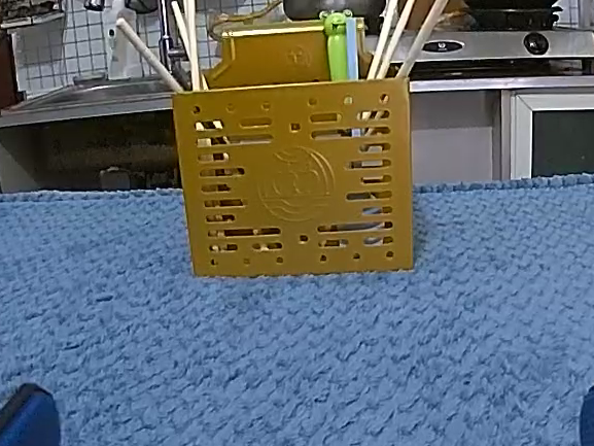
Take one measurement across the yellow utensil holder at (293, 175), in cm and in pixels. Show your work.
True size ≈ 14.7 cm
Edges: (182, 184), (411, 173)
Size in pixels = √((411 - 182)² + (184 - 173)²) = 229 px
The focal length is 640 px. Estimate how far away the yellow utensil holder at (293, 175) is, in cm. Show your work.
Depth = focal length · true size / size in pixels = 640 · 14.7 / 229 = 41.1 cm
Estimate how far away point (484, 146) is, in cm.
133.1
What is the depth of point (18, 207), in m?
0.566
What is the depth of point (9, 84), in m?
1.879
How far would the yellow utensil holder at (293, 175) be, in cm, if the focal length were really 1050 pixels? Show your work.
Depth = focal length · true size / size in pixels = 1050 · 14.7 / 229 = 67.4 cm
